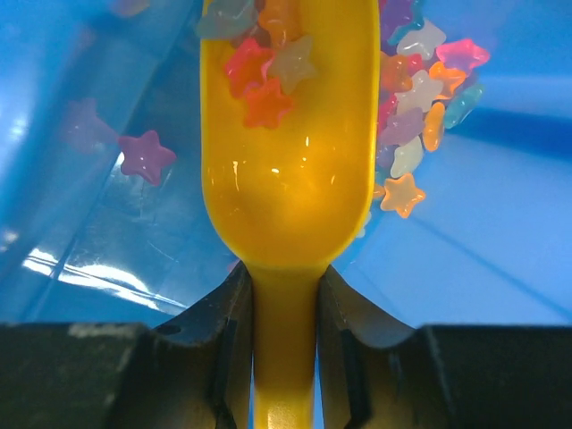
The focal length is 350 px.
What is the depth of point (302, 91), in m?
0.118
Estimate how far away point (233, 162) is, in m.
0.117
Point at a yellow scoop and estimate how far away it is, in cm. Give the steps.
Position in the image: (289, 188)
Endpoints: (209, 214), (365, 214)
Apparent size = 365 - 209 = 156 px
Real size: about 5.4 cm
Depth = focal length * real size / apparent size = 350 * 5.4 / 156 = 12.1 cm
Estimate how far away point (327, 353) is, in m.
0.094
